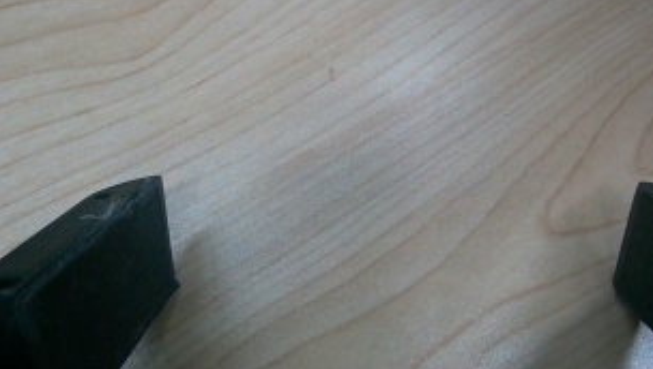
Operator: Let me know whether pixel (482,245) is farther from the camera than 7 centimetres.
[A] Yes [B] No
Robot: A
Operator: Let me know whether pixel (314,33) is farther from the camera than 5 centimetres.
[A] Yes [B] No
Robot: A
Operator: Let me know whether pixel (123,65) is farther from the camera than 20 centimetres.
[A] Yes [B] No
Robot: B
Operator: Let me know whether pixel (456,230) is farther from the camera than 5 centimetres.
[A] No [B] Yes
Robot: B
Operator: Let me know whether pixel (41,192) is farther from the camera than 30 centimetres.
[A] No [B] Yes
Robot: A
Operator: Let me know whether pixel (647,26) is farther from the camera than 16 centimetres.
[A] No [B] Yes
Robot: A
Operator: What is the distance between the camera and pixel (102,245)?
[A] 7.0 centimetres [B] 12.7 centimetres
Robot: A
